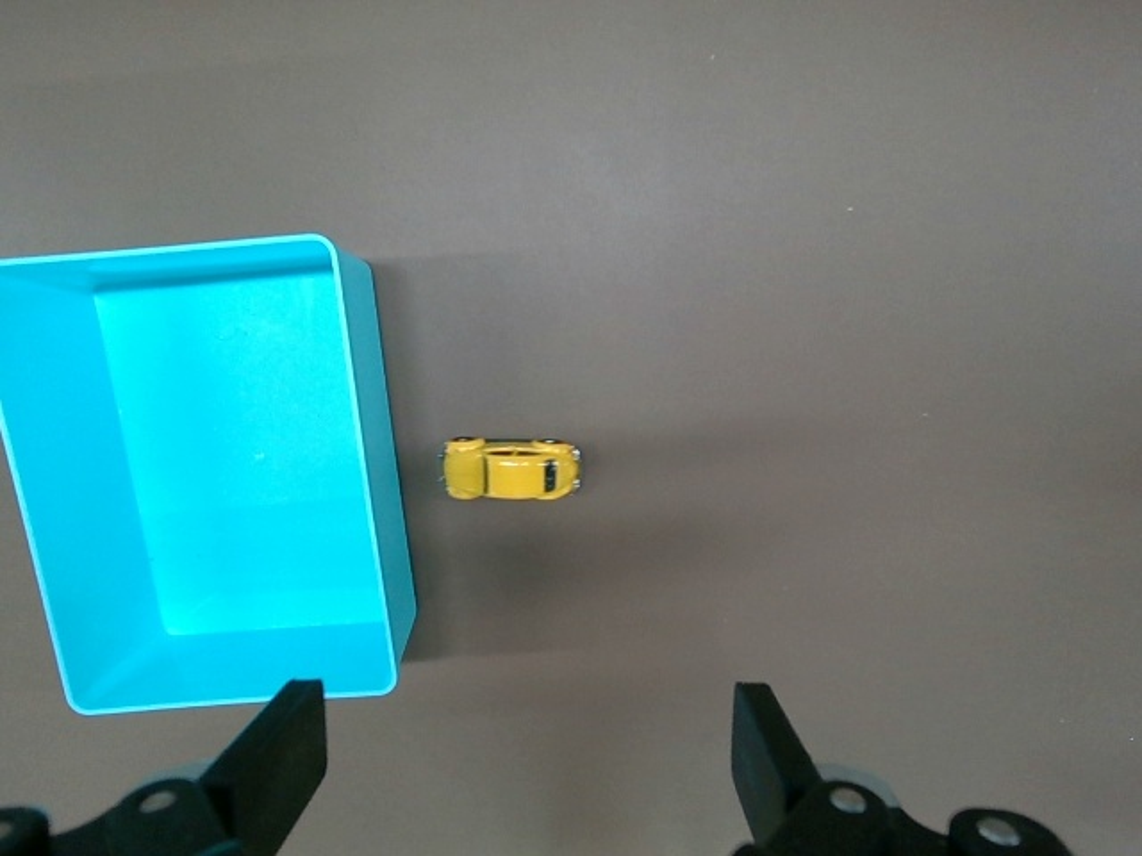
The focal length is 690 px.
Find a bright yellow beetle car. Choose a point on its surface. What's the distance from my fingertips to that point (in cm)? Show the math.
Where the fingertips would meet: at (533, 697), depth ≈ 16.4 cm
Bright yellow beetle car: at (477, 468), depth ≈ 53.0 cm
Ahead = object depth - fingertip depth = 53.0 - 16.4 = 36.6 cm
Right of the fingertips ≈ -6.6 cm
Down from the fingertips ≈ -3.7 cm
Straight-line distance = sqrt(ahead^2 + right^2 + down^2) = sqrt(36.6^2 + (-6.6)^2 + (-3.7)^2) = 37.4 cm
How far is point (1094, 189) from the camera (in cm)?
51.2
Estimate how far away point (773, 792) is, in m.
0.12
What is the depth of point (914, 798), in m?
0.62
